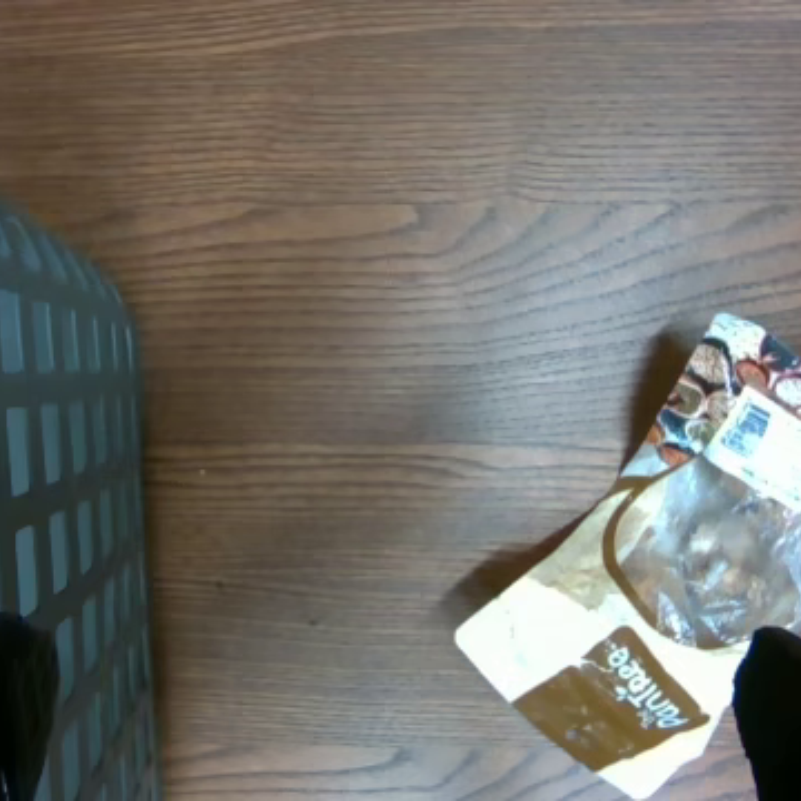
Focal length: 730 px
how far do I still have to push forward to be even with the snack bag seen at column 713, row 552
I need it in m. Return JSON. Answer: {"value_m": 0.200}
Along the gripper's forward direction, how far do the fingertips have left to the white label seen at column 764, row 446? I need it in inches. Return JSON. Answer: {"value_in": 8.2}
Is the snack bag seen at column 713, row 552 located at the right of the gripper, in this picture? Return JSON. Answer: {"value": true}
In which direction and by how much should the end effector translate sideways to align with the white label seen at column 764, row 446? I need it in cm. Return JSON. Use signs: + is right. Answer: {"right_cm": 16.7}
